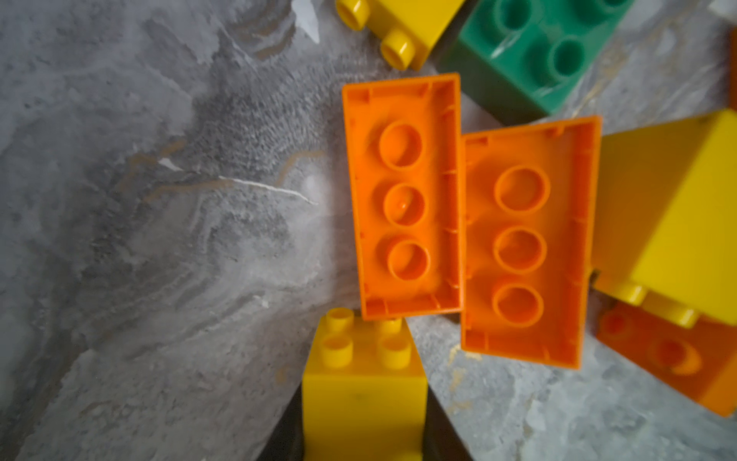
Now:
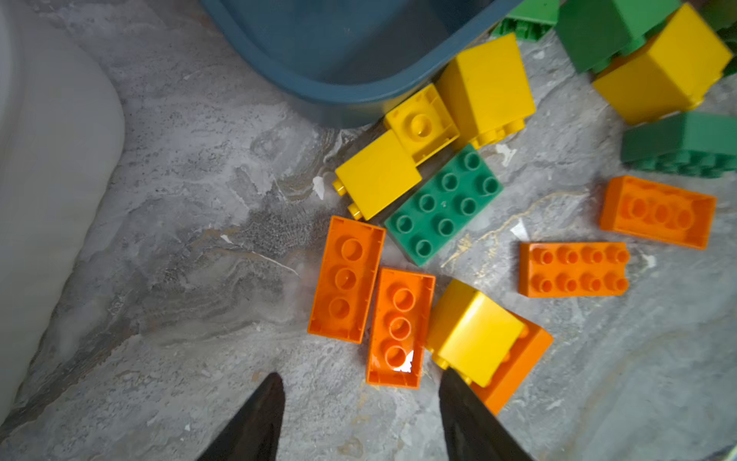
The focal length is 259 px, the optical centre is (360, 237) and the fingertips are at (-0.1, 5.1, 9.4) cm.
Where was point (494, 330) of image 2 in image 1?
out of view
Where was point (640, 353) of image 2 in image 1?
out of view
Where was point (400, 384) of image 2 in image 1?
[533, 357]
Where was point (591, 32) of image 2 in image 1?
out of view
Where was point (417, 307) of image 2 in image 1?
[556, 201]
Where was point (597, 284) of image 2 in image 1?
out of view
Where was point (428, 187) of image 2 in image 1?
out of view
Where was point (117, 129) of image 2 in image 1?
out of view
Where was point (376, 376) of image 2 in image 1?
[480, 340]
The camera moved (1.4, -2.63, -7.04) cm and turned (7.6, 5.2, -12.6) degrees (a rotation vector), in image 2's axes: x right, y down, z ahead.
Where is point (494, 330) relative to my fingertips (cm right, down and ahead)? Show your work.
In image 1: out of view, so can't triangulate
Depth ≈ 13.7 cm
Right of the camera ≈ 7.1 cm
Down from the camera ≈ 4.6 cm
From the fingertips = (right, down, depth) − fingertips = (7.1, 4.6, 13.7) − (-0.1, 5.1, 9.4) = (7.2, -0.5, 4.3) cm
Would the fingertips close on that exact spot? no
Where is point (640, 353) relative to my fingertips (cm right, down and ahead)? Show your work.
In image 1: out of view, so can't triangulate
Depth ≈ 17.8 cm
Right of the camera ≈ 19.4 cm
Down from the camera ≈ 7.4 cm
From the fingertips = (right, down, depth) − fingertips = (19.4, 7.4, 17.8) − (-0.1, 5.1, 9.4) = (19.5, 2.3, 8.4) cm
Would the fingertips close on that exact spot? no
